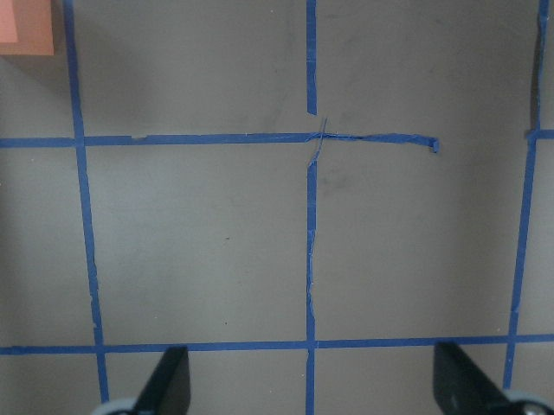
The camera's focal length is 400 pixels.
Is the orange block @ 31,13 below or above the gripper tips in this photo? above
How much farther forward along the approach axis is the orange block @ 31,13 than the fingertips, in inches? 8.9
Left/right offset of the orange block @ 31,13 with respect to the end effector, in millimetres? 241 left
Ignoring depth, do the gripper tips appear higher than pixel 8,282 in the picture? no
